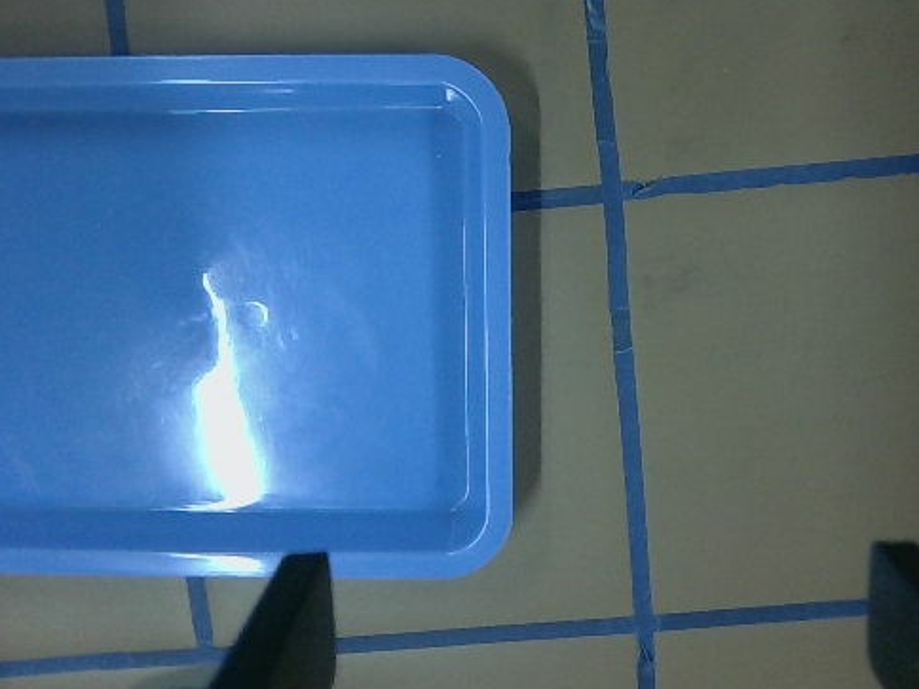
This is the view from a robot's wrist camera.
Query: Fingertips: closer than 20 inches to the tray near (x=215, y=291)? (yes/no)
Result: yes
